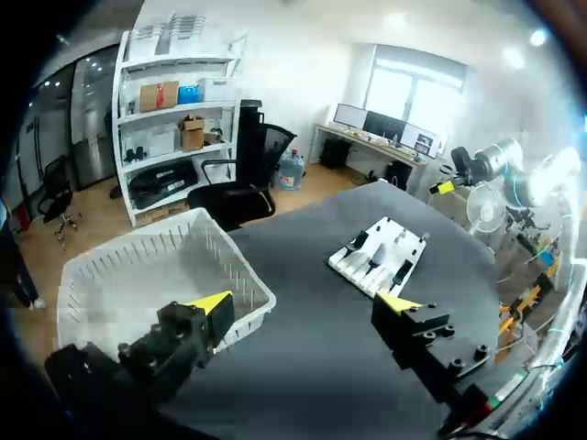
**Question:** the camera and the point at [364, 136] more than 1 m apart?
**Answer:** Yes.

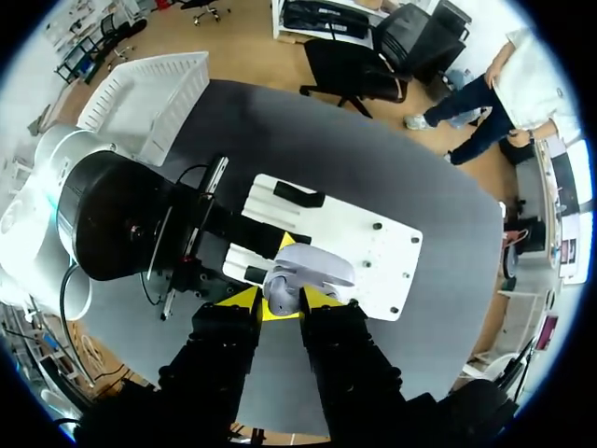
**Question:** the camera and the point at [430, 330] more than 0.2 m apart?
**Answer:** Yes.

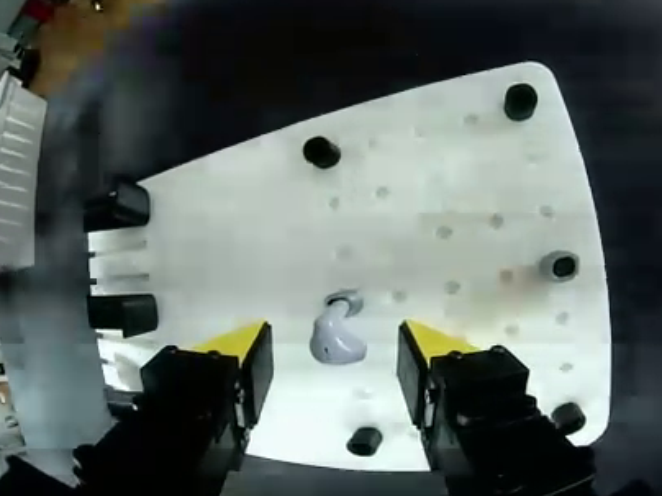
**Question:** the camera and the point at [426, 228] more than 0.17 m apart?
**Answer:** No.

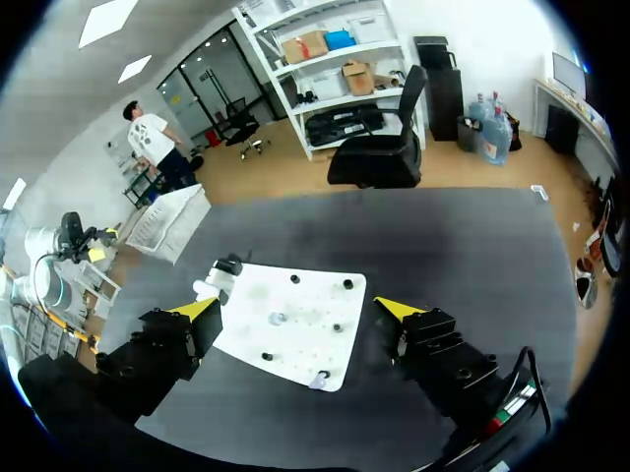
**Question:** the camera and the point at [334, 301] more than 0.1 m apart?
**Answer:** Yes.

